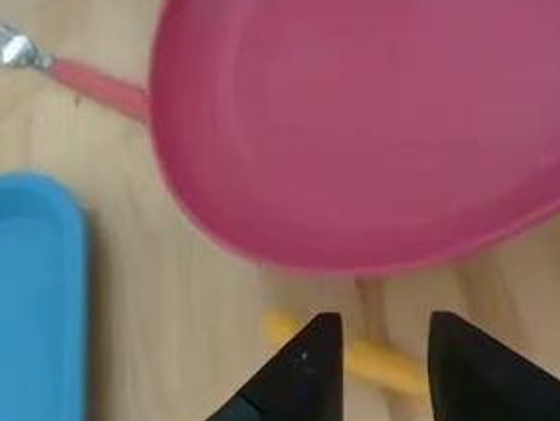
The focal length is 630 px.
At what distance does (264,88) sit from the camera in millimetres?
255

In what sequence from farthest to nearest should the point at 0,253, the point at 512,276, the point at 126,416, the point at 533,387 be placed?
the point at 0,253 > the point at 126,416 > the point at 512,276 > the point at 533,387

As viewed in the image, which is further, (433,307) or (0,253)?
(0,253)

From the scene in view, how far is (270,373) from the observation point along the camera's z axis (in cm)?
8.1

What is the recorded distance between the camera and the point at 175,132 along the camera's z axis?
252 millimetres

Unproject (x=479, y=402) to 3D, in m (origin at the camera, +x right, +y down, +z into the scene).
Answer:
(0.025, 0.024, 0.077)

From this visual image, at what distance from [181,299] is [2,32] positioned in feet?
0.952

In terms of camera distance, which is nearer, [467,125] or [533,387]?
[533,387]

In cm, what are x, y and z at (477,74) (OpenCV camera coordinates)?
(6.3, -4.3, 19.6)

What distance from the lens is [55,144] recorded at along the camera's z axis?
1.389 ft

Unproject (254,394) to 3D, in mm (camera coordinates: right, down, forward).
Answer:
(-3, 22, 74)

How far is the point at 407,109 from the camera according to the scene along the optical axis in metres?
0.209

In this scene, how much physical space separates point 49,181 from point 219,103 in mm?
161

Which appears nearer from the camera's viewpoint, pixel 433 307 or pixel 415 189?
pixel 415 189

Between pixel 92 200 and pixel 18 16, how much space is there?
20.4cm

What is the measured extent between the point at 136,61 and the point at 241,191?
9.43 inches

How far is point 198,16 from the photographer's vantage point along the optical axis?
0.273 metres

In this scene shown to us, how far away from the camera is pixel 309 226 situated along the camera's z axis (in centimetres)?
21.2

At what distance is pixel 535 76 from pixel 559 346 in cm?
13.8

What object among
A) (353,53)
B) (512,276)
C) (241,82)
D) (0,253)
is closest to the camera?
(353,53)

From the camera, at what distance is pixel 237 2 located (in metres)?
0.276

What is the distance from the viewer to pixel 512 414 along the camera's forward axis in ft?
0.221

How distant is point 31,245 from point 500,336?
0.273 meters
